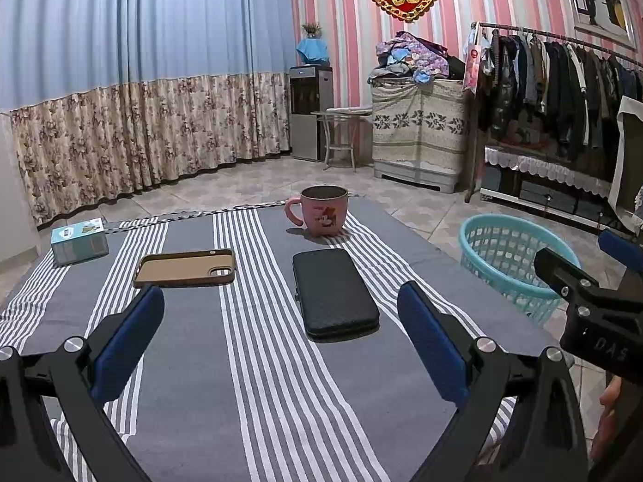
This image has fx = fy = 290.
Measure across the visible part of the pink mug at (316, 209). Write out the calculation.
Physical size ≈ 9.0 cm
Opposite edges: (316, 185), (316, 236)
Size in the image = 236 − 185 = 51 px
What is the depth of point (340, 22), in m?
2.516
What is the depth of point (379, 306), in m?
0.299
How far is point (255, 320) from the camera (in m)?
0.295
